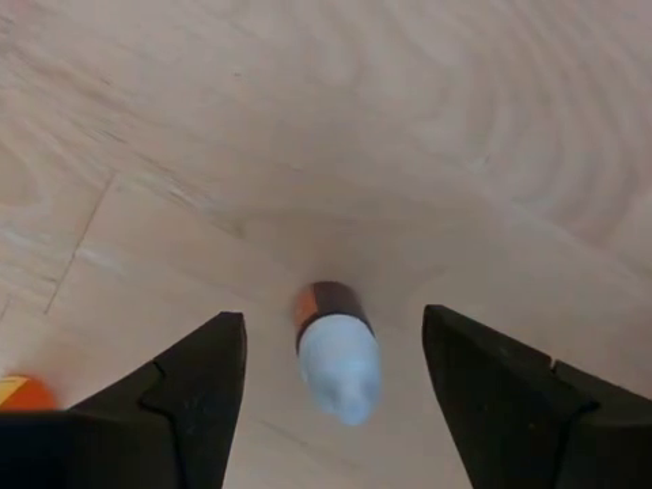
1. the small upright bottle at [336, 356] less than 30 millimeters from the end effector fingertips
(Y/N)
Y
